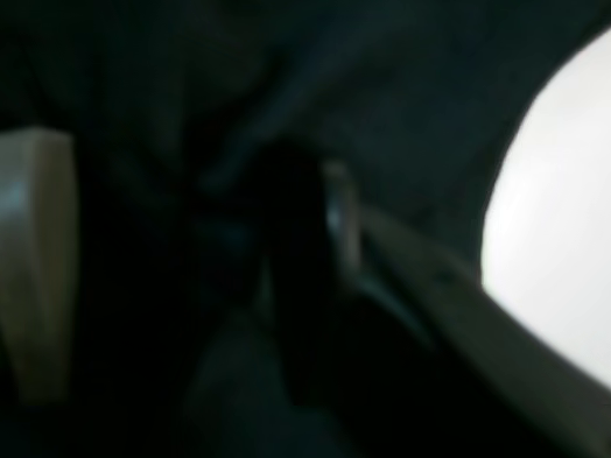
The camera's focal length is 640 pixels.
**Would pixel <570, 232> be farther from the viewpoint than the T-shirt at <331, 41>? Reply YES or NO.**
YES.

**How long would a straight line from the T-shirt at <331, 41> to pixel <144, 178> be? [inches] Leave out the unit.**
1.7

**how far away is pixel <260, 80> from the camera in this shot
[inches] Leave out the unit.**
4.6

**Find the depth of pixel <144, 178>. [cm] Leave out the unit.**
11.0

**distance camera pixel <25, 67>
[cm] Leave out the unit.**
10.5

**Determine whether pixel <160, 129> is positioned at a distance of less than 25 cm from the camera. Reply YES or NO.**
YES.

